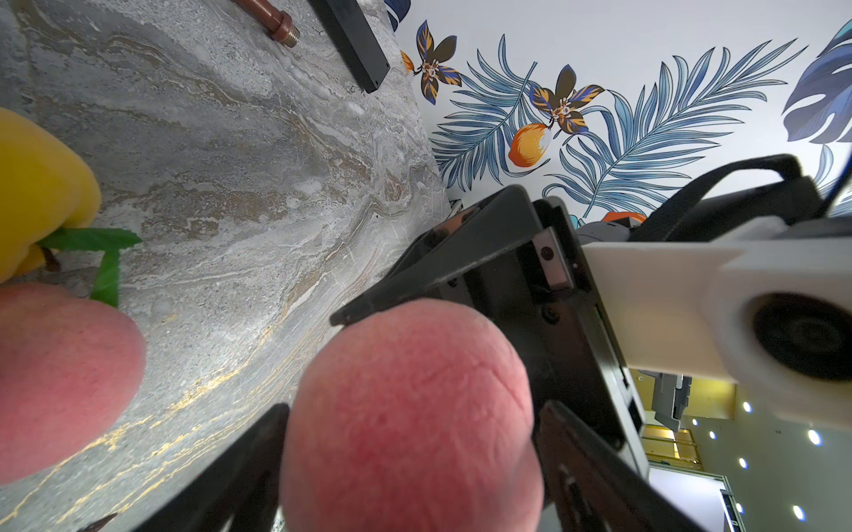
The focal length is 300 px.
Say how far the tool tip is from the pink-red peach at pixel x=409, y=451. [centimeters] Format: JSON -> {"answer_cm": 3.1}
